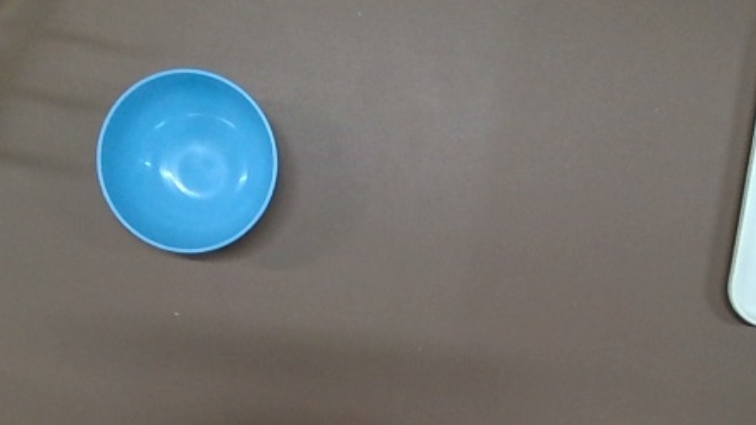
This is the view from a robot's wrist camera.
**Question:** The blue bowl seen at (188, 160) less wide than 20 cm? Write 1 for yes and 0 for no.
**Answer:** 1

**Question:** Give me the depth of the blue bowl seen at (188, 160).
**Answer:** 523 mm.

